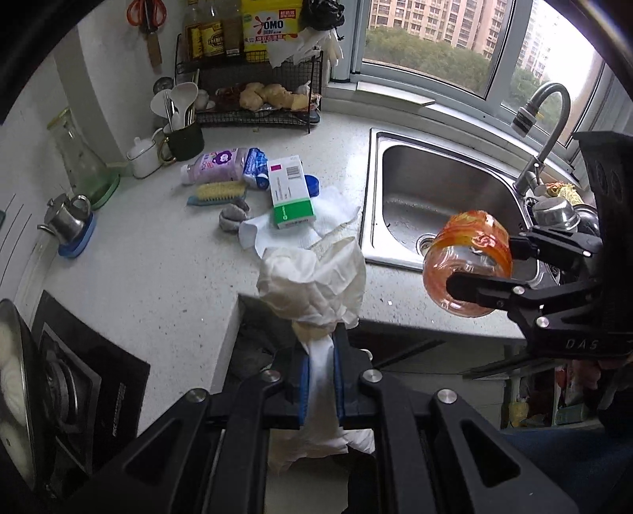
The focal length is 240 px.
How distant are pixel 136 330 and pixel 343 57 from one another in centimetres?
78.6

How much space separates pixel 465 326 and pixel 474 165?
0.471m

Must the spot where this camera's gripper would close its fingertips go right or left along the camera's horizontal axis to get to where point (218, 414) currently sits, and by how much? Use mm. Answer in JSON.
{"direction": "left", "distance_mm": 32}

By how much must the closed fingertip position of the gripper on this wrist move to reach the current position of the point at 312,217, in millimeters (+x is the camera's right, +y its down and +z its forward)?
(-12, -107, 226)

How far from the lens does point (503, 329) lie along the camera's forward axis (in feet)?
0.980

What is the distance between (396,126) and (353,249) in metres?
0.627

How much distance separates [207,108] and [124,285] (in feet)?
1.664

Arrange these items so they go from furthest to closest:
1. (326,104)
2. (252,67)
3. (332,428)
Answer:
(326,104)
(252,67)
(332,428)

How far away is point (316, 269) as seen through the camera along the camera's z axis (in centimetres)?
10.4

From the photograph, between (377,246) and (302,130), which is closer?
(377,246)

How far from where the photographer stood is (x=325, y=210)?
0.385 metres

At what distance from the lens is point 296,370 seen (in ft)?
0.268

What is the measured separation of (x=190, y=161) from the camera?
46.2cm

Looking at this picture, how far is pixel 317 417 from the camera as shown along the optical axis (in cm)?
9.6

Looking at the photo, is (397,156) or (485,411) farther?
(485,411)

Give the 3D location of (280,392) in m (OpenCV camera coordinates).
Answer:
(-0.014, 0.042, 0.073)

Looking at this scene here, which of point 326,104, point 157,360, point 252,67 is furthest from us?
point 326,104

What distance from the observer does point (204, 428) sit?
5.4 centimetres

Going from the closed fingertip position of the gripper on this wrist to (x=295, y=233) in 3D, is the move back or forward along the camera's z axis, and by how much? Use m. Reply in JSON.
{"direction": "forward", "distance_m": 0.228}

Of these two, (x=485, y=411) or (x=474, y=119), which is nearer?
(x=474, y=119)

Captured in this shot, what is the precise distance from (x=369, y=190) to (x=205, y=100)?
52.0 cm

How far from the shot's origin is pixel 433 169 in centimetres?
56.7

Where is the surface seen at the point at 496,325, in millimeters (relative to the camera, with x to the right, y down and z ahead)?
(277, 94, 302)

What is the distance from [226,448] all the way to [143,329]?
0.334 meters

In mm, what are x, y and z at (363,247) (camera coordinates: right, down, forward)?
(63, -27, 353)

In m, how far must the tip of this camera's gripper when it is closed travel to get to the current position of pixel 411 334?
0.236

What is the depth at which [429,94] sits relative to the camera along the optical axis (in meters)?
0.536
